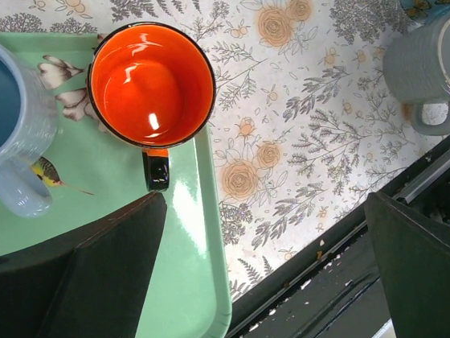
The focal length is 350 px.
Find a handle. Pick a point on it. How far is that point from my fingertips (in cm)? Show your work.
Where the fingertips would meet: at (267, 195), depth: about 14.9 cm
Handle: at (21, 190), depth: about 21.7 cm
Ahead = object depth - fingertip depth = 21.7 - 14.9 = 6.8 cm
Right of the fingertips: about -15.8 cm
Down from the fingertips: about 0.6 cm
Distance = sqrt(ahead^2 + right^2 + down^2) = sqrt(6.8^2 + (-15.8)^2 + 0.6^2) = 17.2 cm
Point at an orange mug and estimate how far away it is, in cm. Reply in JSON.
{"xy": [151, 85], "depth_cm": 31.8}
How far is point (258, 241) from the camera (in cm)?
37.1
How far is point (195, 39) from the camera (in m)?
0.345
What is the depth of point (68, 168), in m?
0.294
